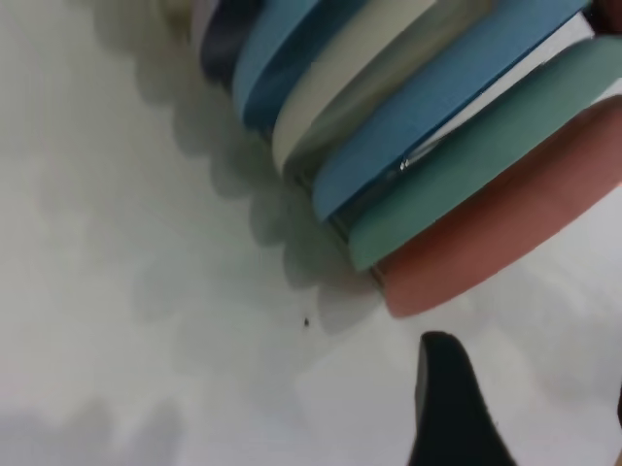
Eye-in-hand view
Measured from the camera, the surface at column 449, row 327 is 17in away.
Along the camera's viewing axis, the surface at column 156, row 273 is 13in out.
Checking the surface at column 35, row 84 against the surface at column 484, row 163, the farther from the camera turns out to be the surface at column 35, row 84.
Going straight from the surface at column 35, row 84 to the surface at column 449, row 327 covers 12in.
